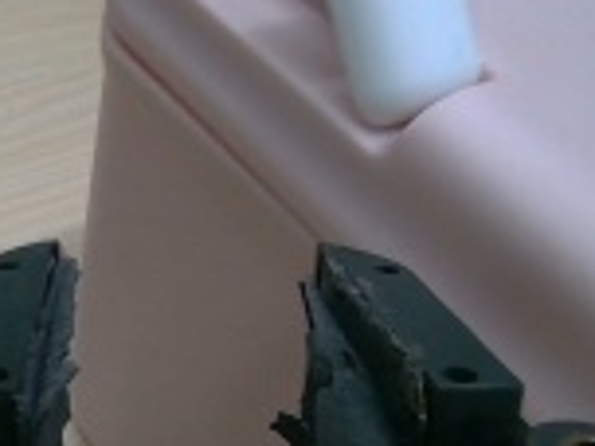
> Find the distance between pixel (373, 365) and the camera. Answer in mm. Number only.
89
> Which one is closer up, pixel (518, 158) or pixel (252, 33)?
pixel (518, 158)
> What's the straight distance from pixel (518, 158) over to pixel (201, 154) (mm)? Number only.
57
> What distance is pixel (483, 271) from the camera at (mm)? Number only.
105
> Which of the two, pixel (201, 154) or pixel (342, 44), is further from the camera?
pixel (201, 154)
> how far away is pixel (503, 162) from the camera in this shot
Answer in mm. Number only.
124
